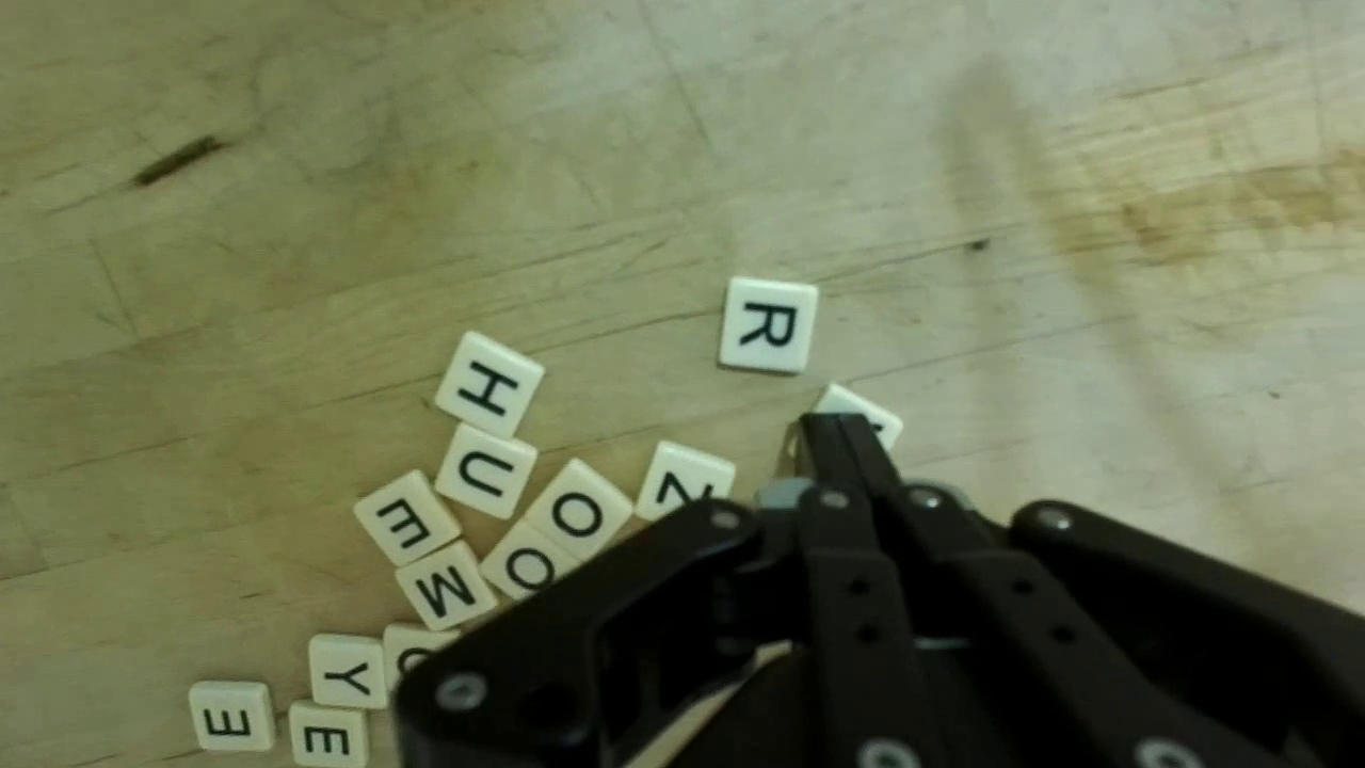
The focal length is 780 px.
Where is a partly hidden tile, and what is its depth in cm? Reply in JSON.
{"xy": [855, 404], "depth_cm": 17.2}
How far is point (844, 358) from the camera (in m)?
0.17
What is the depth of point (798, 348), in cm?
16.6
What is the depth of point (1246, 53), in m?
0.15
